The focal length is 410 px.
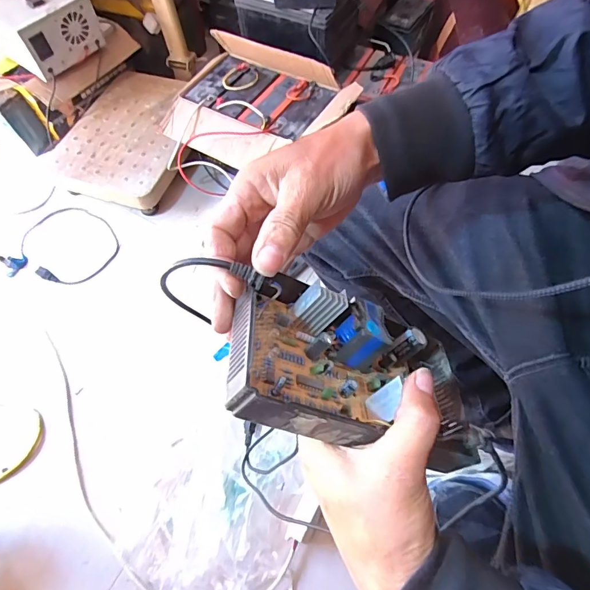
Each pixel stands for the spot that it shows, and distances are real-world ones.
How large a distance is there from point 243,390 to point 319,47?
0.834m

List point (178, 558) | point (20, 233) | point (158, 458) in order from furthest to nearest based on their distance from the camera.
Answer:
point (20, 233)
point (158, 458)
point (178, 558)

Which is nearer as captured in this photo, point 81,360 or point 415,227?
point 415,227

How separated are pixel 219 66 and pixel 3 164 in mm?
700

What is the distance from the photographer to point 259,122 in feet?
2.781

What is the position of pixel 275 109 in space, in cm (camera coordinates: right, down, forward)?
(-4.3, -40.5, 85.7)

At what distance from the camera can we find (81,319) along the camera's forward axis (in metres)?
0.884

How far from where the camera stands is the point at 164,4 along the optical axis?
3.097ft

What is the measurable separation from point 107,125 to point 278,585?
3.390 feet

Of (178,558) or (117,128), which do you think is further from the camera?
(117,128)

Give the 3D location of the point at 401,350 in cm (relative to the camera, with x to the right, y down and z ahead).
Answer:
(8.2, 4.1, 32.4)

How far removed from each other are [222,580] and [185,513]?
0.111 meters

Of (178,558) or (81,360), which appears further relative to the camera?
(81,360)

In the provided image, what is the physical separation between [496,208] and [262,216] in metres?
0.278

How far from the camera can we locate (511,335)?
1.281ft

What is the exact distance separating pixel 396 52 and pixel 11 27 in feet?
2.854

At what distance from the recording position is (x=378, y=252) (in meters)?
0.485

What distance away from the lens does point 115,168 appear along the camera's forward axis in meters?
0.945

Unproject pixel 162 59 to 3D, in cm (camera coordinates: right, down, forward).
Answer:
(-37.3, -66.4, 109.2)

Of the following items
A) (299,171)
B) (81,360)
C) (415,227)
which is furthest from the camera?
(81,360)

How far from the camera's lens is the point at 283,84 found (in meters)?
0.901

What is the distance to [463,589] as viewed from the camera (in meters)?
0.238

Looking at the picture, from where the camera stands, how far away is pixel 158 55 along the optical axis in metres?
1.086
